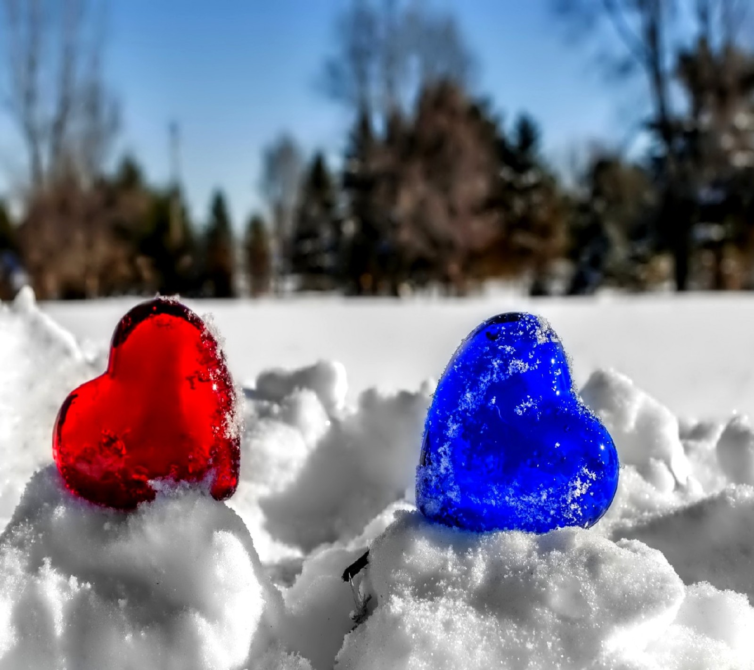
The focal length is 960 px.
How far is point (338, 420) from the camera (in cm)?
41.5
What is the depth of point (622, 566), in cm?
27.3
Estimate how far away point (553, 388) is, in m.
0.303
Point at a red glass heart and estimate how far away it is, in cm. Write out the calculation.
Position in the image: (151, 412)
Endpoints: (96, 501), (203, 323)
Span in pixels = sqrt((203 - 96)^2 + (501 - 323)^2) = 208 px
True span ≈ 6.5 cm
Depth = focal length * true span / span in pixels = 960 * 6.5 / 208 = 30.0 cm
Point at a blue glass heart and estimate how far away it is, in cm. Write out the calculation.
Position in the image: (512, 436)
Endpoints: (493, 317), (532, 531)
Span in pixels = sqrt((532 - 493)^2 + (531 - 317)^2) = 218 px
True span ≈ 6.8 cm
Depth = focal length * true span / span in pixels = 960 * 6.8 / 218 = 29.9 cm
